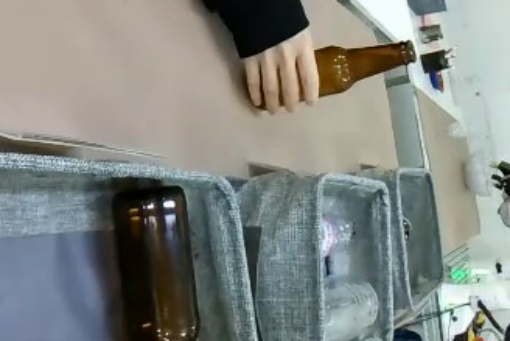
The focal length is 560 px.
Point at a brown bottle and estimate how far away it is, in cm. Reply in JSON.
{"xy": [344, 67], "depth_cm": 60.4}
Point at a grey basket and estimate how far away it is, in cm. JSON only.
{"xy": [282, 204], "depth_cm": 51.1}
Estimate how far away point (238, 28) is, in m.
0.592
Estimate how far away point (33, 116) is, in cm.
37.5
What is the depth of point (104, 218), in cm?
41.5
